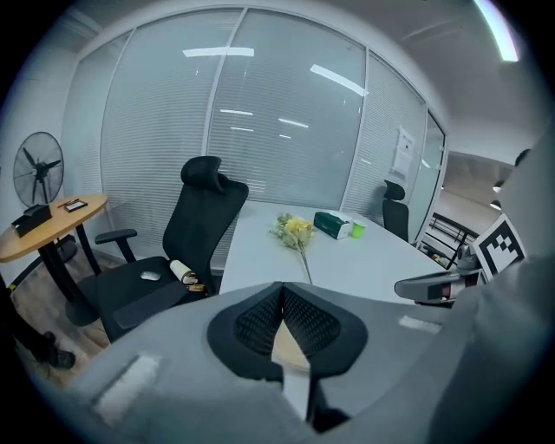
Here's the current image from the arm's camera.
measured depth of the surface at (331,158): 0.887 m
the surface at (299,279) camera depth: 0.307 m
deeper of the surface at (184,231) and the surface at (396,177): the surface at (396,177)
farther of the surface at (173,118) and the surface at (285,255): the surface at (173,118)
